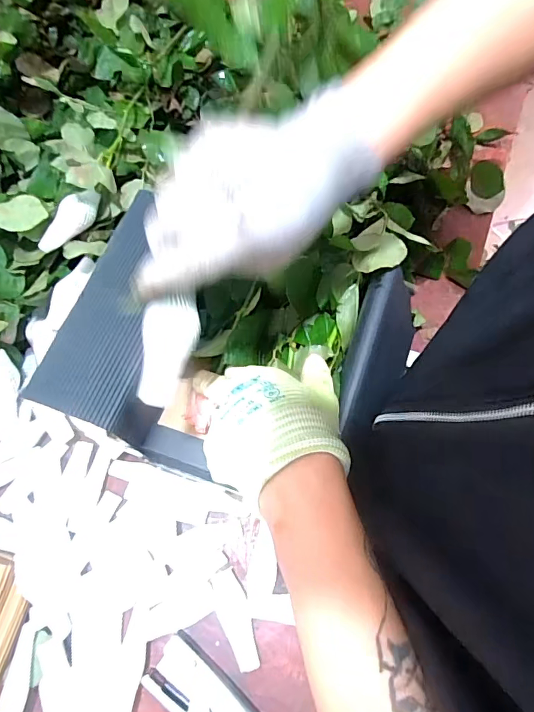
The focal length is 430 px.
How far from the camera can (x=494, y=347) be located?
238mm

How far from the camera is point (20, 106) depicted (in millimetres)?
575

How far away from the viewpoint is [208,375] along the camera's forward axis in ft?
1.216

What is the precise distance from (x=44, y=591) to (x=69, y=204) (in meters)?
0.394

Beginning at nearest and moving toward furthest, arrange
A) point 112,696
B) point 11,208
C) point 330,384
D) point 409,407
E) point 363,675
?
point 363,675 → point 409,407 → point 330,384 → point 112,696 → point 11,208

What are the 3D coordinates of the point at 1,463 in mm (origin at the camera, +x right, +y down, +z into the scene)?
(-291, 118, 470)

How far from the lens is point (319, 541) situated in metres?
0.226

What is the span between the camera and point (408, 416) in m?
0.283

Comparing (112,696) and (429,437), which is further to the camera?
(112,696)

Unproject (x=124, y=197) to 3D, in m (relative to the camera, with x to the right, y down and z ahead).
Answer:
(-0.157, -0.175, 0.474)

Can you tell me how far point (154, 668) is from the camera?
0.394 m

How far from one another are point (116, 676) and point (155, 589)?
0.076 metres

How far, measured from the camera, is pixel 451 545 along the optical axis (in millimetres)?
193

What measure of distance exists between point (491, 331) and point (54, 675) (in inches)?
18.56

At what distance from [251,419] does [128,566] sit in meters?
0.266

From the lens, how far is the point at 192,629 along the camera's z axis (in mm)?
410

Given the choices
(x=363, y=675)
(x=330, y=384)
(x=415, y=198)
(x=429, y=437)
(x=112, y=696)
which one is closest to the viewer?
(x=363, y=675)

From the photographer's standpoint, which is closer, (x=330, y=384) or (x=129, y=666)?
(x=330, y=384)

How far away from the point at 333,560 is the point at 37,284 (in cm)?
44.4

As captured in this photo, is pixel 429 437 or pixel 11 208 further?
pixel 11 208

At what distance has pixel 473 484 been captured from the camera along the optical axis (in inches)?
7.77

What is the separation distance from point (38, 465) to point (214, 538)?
210mm

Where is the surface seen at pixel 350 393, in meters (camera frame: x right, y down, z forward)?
(0.065, 0.029, 0.334)
